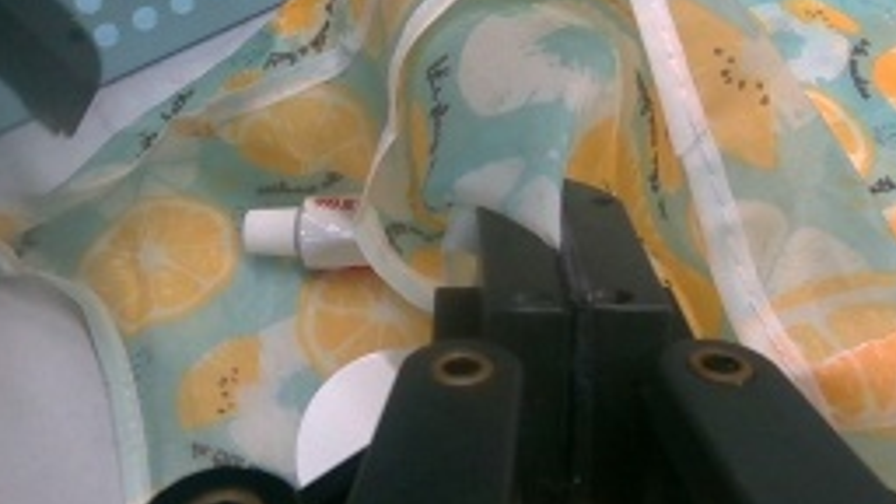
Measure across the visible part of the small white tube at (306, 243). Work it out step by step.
Actual size ≈ 1.9 cm
Opposite edges: (306, 201), (306, 267)
Size in the image = 267 - 201 = 66 px
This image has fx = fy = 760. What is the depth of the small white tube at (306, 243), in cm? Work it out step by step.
Depth = focal length × actual size / size in the image = 760 × 1.9 / 66 = 21.9 cm
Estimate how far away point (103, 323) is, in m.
0.223
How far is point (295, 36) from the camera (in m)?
0.234
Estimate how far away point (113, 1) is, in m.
0.261
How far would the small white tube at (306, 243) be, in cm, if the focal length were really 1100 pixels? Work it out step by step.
Depth = focal length × actual size / size in the image = 1100 × 1.9 / 66 = 31.7 cm
